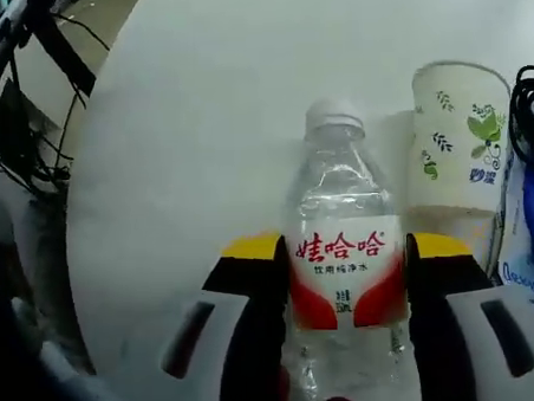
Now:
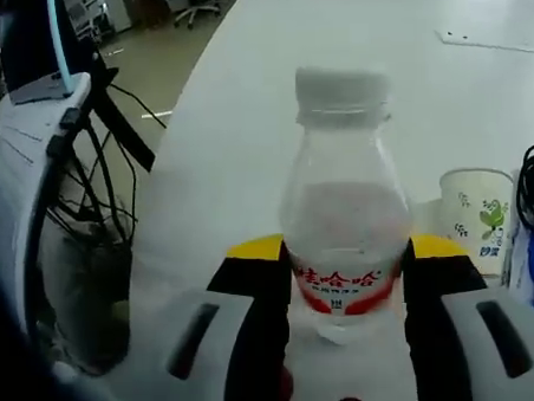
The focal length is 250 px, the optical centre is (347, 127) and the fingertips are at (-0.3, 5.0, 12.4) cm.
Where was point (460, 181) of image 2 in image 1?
[439, 77]
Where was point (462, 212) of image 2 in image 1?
[443, 118]
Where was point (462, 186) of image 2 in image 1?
[443, 83]
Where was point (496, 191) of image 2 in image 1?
[489, 94]
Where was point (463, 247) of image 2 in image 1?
[445, 171]
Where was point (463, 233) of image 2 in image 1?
[445, 147]
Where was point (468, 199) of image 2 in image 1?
[451, 100]
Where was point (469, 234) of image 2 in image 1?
[454, 149]
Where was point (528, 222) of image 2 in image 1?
[523, 153]
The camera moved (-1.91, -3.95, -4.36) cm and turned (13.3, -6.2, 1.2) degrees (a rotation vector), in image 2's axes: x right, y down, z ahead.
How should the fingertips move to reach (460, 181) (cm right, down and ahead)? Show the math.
In image 1: (439, 77)
Lens distortion: too large to triangulate
Depth by eye: about 16.9 cm
Right of the camera: about 8.3 cm
Down from the camera: about 4.0 cm
From the fingertips = (right, down, depth) - fingertips = (8.3, 4.0, 16.9) - (-0.3, 5.0, 12.4) = (8.6, -1.0, 4.5) cm
Between the fingers? no
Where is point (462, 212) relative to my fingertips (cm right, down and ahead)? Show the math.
In image 1: (443, 118)
Lens distortion: too large to triangulate
Depth by eye: about 15.6 cm
Right of the camera: about 8.1 cm
Down from the camera: about 6.0 cm
From the fingertips = (right, down, depth) - fingertips = (8.1, 6.0, 15.6) - (-0.3, 5.0, 12.4) = (8.4, 1.0, 3.2) cm
Between the fingers? no
